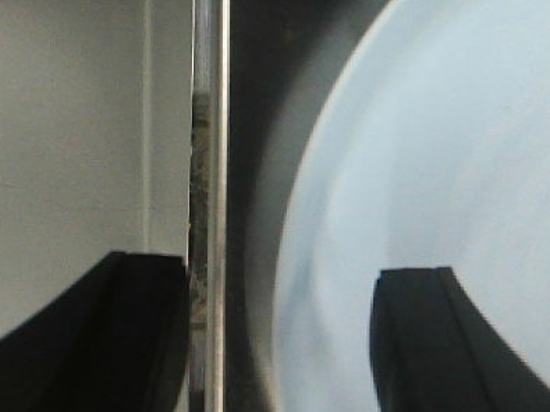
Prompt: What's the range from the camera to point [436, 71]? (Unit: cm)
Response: Roughly 13 centimetres from the viewpoint.

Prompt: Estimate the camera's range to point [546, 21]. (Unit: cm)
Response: Somewhere near 13 centimetres.

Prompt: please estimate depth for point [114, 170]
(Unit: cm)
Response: Roughly 87 centimetres from the viewpoint.

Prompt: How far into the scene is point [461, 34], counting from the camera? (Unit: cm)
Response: It's about 13 centimetres away.

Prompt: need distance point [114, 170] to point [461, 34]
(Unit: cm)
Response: Best guess: 78 centimetres.

